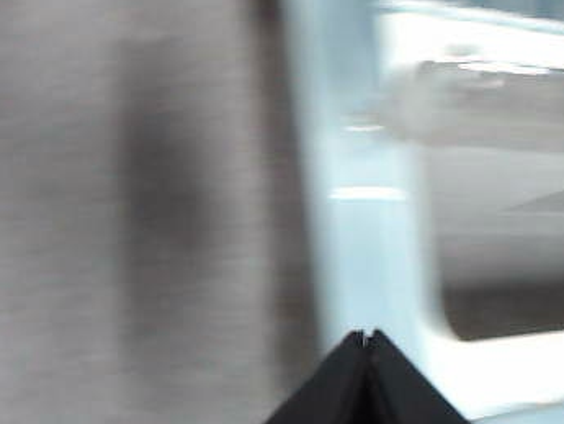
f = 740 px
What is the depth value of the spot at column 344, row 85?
The z-distance from the camera to the spot at column 344, row 85 is 20.5 centimeters.
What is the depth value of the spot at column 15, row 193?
The z-distance from the camera to the spot at column 15, row 193 is 21.9 centimeters.
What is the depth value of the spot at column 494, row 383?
The z-distance from the camera to the spot at column 494, row 383 is 21.0 centimeters.
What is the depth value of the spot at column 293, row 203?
The z-distance from the camera to the spot at column 293, row 203 is 25.1 centimeters.
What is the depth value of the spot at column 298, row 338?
The z-distance from the camera to the spot at column 298, row 338 is 24.5 centimeters.
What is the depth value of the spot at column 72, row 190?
The z-distance from the camera to the spot at column 72, row 190 is 22.5 centimeters.
